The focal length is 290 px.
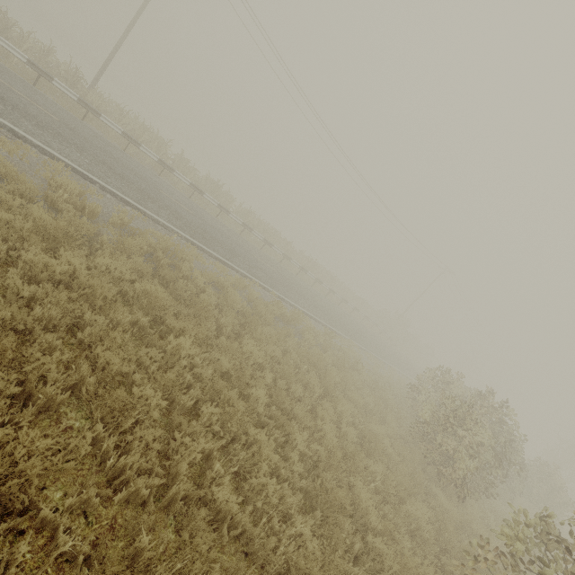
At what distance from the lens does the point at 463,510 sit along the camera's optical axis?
30.6 ft

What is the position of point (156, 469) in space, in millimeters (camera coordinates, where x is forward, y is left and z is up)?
(3547, 1613, -2245)

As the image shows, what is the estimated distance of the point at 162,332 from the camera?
5918 millimetres

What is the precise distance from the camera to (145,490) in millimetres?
3162

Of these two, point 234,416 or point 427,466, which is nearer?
point 234,416

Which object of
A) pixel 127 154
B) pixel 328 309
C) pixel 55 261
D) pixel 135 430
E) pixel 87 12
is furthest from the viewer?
pixel 87 12

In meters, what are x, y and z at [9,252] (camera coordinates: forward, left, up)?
(4.41, 4.27, 0.54)

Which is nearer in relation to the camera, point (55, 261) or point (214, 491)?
point (214, 491)

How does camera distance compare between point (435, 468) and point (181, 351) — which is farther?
point (435, 468)

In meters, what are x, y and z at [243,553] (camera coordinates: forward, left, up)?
(3.66, 0.57, -3.39)

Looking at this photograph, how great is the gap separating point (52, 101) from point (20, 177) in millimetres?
10856

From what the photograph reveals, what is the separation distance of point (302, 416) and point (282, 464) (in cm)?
147

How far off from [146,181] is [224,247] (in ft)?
14.7

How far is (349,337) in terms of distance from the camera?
59.3 feet

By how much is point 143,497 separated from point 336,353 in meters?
10.4

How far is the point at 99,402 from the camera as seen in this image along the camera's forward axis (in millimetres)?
3551

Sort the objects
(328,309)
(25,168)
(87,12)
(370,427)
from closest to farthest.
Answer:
(25,168), (370,427), (328,309), (87,12)

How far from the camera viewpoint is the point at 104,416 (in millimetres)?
3578

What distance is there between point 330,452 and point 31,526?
491 cm
